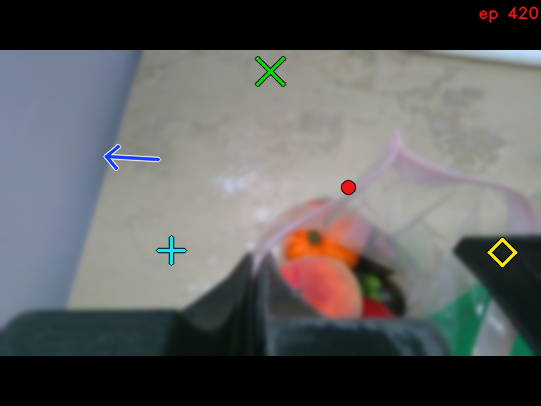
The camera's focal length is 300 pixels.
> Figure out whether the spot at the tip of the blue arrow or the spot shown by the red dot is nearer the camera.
The spot shown by the red dot.
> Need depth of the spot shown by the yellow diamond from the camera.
0.154 metres.
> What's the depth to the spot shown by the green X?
0.522 metres.
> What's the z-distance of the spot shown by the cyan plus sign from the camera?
0.441 metres.
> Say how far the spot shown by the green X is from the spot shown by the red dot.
0.256 metres.
